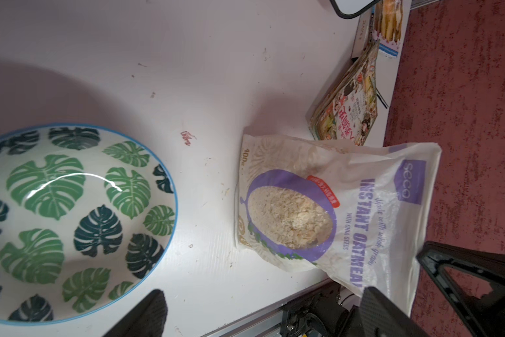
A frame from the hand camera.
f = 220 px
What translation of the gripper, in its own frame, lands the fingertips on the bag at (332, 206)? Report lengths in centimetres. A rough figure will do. Right 6 cm, then down 3 cm, then forward 10 cm
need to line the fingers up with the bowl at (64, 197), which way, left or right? Left
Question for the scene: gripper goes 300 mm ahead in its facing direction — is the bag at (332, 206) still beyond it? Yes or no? No
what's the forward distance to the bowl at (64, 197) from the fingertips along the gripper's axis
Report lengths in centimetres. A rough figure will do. 8 cm
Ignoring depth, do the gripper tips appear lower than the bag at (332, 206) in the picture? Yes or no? Yes
